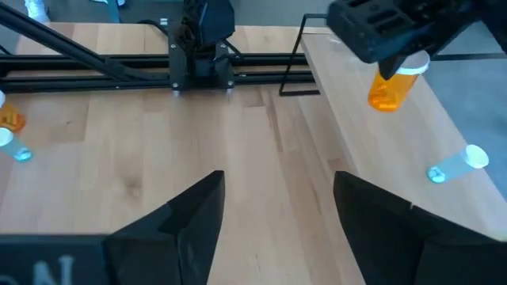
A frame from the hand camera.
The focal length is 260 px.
- Would a small pan to the left move the bottle located at column 390, row 90 closer to the edge of the picture?
- yes
- If a pan meant to centre the bottle located at column 390, row 90 went the wrong way, which edge of the view would the bottle located at column 390, row 90 drift toward, left or right?
- right
